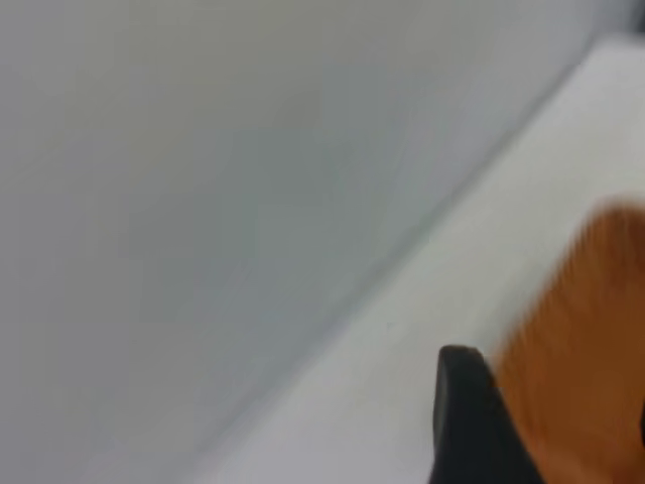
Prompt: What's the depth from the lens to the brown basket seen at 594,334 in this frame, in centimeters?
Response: 66.8 cm or so.

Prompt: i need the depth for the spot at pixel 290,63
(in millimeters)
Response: It's roughly 603 mm from the lens.

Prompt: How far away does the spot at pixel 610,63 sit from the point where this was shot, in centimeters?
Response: Roughly 101.2 cm from the viewpoint.

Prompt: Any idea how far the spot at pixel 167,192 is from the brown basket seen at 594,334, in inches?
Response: Looks like 18.3 in.

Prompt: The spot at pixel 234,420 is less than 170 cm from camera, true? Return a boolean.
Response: True

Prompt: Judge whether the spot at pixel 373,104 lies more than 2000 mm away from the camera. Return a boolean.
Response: False

